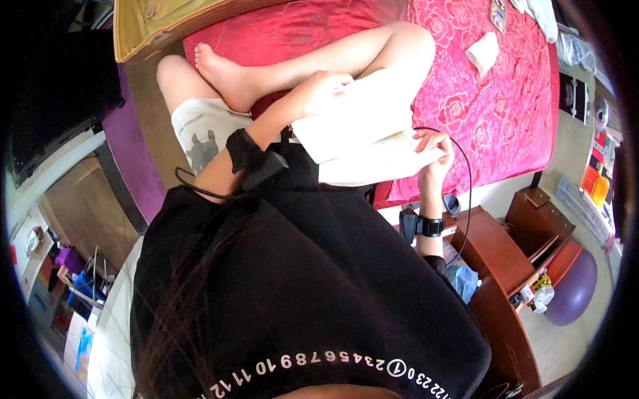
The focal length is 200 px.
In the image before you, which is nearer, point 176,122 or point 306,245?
point 306,245

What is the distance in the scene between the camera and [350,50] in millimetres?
347

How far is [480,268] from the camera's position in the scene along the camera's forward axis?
0.827 metres

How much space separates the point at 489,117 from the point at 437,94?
8.47 inches

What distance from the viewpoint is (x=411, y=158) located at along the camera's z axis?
0.317 m

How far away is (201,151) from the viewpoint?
38.6cm

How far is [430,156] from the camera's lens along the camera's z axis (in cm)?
29.9

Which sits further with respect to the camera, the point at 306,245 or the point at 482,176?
the point at 482,176

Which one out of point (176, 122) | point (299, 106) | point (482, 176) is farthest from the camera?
point (482, 176)

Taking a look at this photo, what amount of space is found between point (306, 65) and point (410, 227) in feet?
1.285

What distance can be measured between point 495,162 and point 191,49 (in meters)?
0.949

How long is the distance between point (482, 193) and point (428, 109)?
1301mm

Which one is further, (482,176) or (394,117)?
(482,176)

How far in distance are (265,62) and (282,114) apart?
0.253 m

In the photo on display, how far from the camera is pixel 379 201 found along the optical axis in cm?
63.6

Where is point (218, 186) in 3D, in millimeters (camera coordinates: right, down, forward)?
(-148, -10, 283)

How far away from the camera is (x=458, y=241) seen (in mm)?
1036

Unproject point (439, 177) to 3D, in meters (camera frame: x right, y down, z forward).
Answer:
(0.214, -0.027, 0.309)

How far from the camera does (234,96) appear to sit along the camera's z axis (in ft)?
1.288

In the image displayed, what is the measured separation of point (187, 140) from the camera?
0.373 m

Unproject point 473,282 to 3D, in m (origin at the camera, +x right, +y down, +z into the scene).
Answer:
(0.822, 0.471, 0.759)

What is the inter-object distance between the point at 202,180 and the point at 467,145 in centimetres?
62.0

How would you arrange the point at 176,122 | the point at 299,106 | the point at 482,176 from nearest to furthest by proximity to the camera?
the point at 299,106 < the point at 176,122 < the point at 482,176
